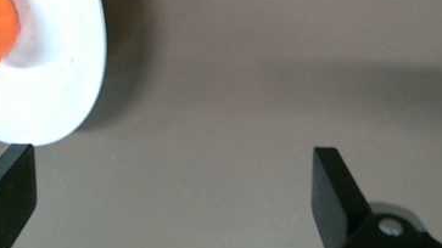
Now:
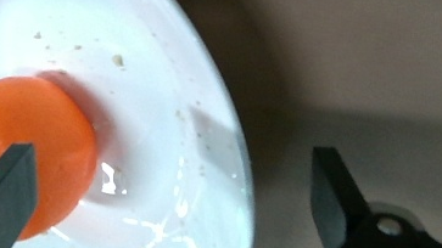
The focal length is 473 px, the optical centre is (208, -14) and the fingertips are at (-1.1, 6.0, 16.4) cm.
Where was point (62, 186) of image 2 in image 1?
out of view
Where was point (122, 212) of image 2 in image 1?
[33, 68]
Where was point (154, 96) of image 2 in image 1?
out of view
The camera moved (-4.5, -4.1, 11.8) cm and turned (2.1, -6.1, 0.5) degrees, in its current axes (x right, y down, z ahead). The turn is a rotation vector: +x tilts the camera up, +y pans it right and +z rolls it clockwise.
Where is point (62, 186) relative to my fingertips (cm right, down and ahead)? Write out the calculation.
In image 1: out of view, so can't triangulate
Depth by eye: about 21.5 cm
Right of the camera = (x - centre x) * depth / focal length = (62 - 208) * 21.5 / 473 = -6.6 cm
Down from the camera = (y - centre y) * depth / focal length = (186 - (-14)) * 21.5 / 473 = 9.1 cm
From the fingertips = (right, down, depth) - fingertips = (-6.6, 9.1, 21.5) - (-1.1, 6.0, 16.4) = (-5.5, 3.1, 5.1) cm
Would closing now pinch that exact spot? no
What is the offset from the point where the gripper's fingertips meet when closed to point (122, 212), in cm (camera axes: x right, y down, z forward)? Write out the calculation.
In image 1: (33, 68)
Lens distortion: small
Without the rotation = (33, 68) rotated by (-2.1, 6.1, -0.5) degrees = (88, 84)
Parallax in y = 84 - 212 = -128 px
Pixels from centre = 84 - (-14) = 98 px
Depth = (focal length * move down - pixels from centre * move ahead) / parallax = (473 * (-4.1) - 98 * 11.8) / (-128) = (-1939.3 - 1156.4) / (-128) = -3095.7 / (-128) = 24.2 cm
Right of the camera: about -4.5 cm
Down from the camera: about 11.7 cm
From the fingertips = (right, down, depth) - fingertips = (-4.5, 11.7, 24.2) - (-1.1, 6.0, 16.4) = (-3.4, 5.7, 7.8) cm
Would closing now pinch that exact spot? no
